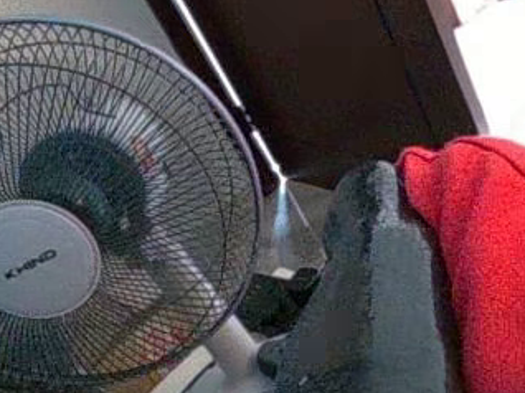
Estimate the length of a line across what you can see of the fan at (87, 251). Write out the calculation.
Physical span ≈ 31.9 cm
Opposite edges: (7, 380), (194, 80)
Span in pixels = √((194 − 7)² + (380 − 80)²) = 354 px
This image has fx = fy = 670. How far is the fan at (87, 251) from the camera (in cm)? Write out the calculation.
Distance from the camera = focal length × physical span / span in pixels = 670 × 31.9 / 354 = 60.4 cm
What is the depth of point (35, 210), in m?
0.506
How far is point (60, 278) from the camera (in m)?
0.521
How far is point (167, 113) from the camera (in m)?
0.559
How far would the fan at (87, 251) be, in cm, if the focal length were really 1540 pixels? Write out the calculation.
Distance from the camera = focal length × physical span / span in pixels = 1540 × 31.9 / 354 = 138.8 cm
